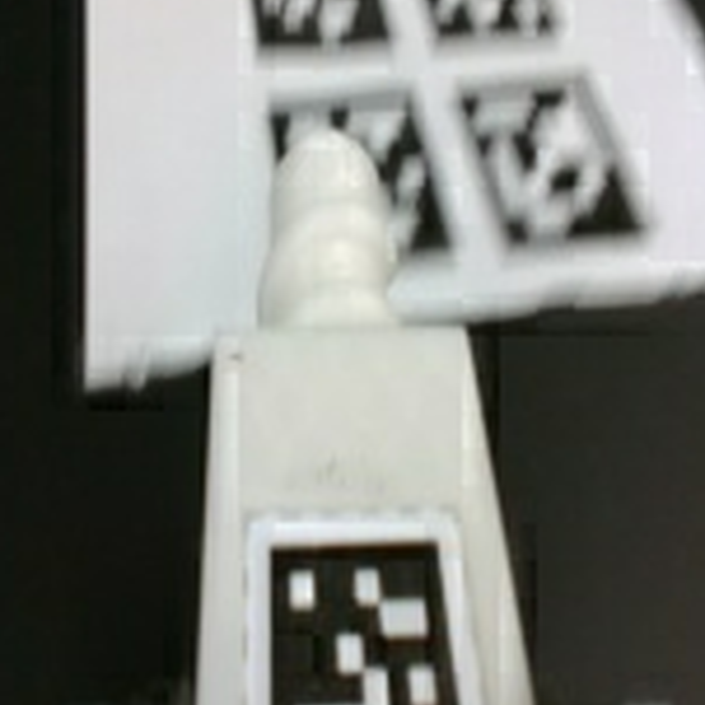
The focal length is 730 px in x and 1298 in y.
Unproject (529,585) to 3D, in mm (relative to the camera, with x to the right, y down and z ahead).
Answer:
(39, 29, 163)

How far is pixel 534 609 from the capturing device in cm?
16.1

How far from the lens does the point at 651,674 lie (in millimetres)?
158

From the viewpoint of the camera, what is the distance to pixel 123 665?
0.142m

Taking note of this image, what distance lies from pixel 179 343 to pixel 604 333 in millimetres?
112

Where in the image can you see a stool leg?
[357,506]

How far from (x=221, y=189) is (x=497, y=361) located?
3.14 inches

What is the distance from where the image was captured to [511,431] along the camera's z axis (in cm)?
18.1

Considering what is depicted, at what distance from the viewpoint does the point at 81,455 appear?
0.530 ft

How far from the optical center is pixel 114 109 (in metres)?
0.214

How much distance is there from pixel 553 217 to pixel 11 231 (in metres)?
0.150

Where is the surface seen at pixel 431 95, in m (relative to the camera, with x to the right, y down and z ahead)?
(0.025, -0.046, 0.238)

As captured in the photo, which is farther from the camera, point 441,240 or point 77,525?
point 441,240

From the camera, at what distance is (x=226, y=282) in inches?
7.46

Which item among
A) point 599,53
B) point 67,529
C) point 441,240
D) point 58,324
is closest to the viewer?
point 67,529

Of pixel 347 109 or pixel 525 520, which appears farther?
pixel 347 109

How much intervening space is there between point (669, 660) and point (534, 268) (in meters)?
0.071

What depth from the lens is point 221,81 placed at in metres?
0.227

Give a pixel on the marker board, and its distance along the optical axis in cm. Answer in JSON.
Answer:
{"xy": [189, 133], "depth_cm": 21.4}
